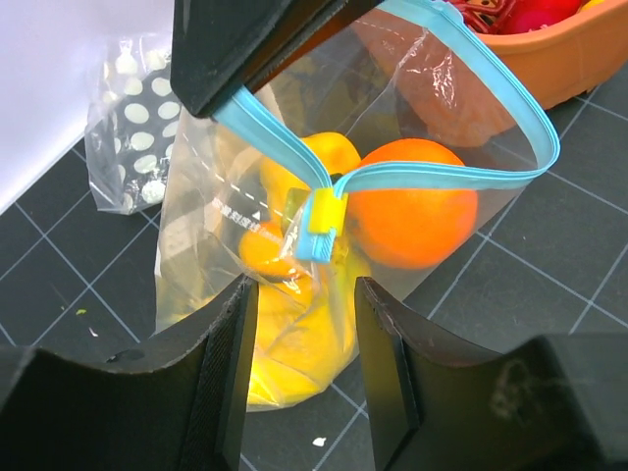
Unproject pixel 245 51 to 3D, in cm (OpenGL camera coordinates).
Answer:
(-1.7, 4.7, -9.6)

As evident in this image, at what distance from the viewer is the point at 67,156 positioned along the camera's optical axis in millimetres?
534

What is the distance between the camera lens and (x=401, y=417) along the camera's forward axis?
0.074 m

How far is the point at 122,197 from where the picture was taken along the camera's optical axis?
457 millimetres

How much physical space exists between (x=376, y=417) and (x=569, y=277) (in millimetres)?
349

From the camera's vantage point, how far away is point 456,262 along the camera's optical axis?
39.1 centimetres

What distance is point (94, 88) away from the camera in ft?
1.677

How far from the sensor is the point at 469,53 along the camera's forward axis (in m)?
0.207

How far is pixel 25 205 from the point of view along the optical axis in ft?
1.683

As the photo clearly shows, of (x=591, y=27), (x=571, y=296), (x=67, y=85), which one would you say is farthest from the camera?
(x=67, y=85)

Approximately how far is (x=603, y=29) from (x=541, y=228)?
17.8cm

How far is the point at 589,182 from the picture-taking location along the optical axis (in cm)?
40.0

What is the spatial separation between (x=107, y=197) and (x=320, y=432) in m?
0.346

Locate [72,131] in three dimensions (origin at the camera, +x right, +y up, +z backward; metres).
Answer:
(-0.347, 0.151, -0.545)

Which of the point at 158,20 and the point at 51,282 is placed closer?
the point at 51,282

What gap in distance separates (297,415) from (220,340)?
308mm

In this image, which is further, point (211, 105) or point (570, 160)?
point (570, 160)
